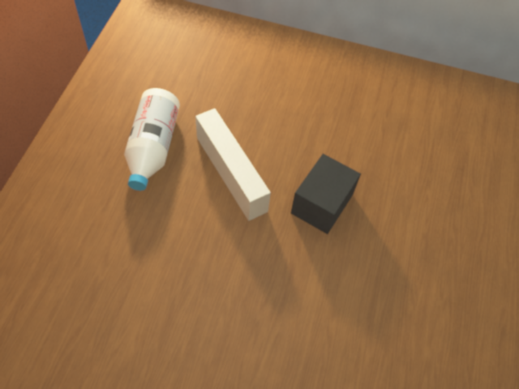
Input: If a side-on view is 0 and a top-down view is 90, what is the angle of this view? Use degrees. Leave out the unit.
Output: 59
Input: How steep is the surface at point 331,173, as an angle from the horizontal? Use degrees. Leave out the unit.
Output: 0
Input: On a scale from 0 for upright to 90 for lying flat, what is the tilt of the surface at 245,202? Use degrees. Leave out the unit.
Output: 1
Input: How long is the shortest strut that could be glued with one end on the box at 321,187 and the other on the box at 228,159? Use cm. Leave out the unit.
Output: 3.8
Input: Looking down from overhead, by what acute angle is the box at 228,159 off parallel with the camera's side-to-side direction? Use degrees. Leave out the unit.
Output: 60
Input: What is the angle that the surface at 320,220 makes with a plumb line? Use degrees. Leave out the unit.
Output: 0
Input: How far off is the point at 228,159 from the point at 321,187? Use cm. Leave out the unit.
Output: 15.8
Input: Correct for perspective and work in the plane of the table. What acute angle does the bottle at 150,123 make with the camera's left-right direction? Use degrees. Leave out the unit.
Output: 83
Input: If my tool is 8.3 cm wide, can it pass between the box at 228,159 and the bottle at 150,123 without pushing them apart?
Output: No.
